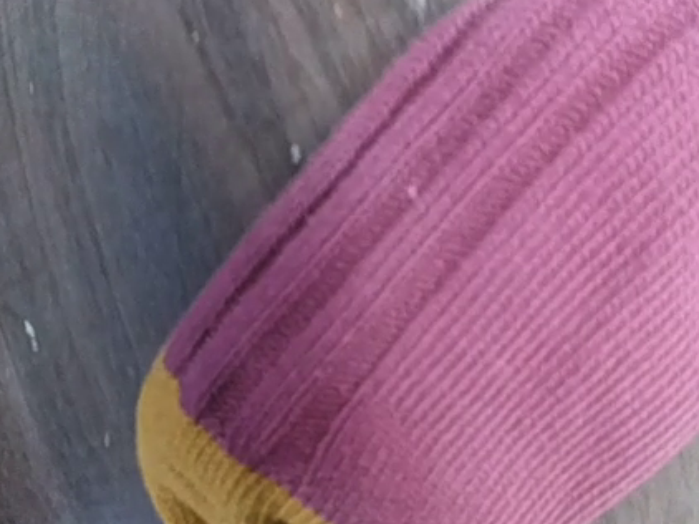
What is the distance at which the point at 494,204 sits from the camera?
7.3 cm

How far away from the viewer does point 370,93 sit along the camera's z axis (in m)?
0.079

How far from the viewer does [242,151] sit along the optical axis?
0.087m

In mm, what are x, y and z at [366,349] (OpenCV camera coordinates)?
(2, 12, 78)

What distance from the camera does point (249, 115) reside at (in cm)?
8.6

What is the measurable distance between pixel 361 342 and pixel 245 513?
35 millimetres

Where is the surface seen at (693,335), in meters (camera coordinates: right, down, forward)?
(0.049, 0.010, 0.069)

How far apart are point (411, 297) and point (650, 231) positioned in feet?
0.113

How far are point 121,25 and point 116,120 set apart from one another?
0.058 feet

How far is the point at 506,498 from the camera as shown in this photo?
77 mm

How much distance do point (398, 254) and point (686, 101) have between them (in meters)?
0.046

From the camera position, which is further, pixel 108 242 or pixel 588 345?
pixel 108 242

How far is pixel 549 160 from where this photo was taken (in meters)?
0.071

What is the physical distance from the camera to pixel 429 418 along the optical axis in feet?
0.253

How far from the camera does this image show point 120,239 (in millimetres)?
96

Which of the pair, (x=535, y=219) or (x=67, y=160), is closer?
(x=535, y=219)

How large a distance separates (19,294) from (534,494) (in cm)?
10.8

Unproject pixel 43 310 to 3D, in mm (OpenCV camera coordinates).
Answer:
(-64, 9, 104)

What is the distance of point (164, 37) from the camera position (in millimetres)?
88

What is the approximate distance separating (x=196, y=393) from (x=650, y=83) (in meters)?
0.082

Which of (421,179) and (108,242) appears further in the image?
(108,242)
